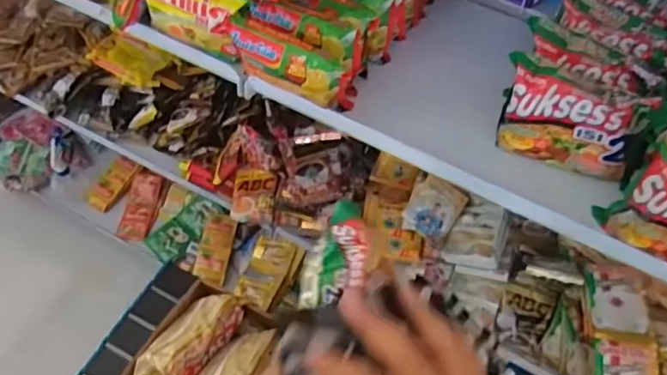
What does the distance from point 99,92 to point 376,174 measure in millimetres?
570

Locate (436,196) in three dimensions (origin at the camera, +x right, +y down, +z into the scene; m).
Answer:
(0.172, 0.015, 0.944)

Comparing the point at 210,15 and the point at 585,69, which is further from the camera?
the point at 210,15

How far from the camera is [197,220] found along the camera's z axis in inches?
55.87

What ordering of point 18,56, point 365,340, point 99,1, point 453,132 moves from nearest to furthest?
point 365,340 < point 99,1 < point 453,132 < point 18,56

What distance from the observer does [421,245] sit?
0.954 metres

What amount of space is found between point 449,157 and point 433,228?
0.160 meters

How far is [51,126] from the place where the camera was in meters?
1.518

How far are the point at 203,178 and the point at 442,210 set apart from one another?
0.437m

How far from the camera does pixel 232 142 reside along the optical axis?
1.032m

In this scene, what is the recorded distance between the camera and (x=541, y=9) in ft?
2.492

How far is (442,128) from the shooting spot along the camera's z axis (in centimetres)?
101.6

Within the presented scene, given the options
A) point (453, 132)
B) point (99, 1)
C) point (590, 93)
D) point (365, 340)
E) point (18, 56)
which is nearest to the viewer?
point (365, 340)

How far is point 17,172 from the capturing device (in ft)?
4.876

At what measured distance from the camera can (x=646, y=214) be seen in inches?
20.92

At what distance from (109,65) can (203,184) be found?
282mm

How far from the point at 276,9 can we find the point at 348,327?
428mm

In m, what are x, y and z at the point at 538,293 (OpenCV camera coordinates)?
(0.333, 0.172, 0.918)

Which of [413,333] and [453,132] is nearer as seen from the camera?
[413,333]

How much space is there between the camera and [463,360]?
313mm

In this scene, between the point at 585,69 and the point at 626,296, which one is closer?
the point at 585,69

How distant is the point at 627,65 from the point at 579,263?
1.377 feet

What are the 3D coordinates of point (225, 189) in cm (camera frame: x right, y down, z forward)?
(-19.3, 0.2, 103.2)
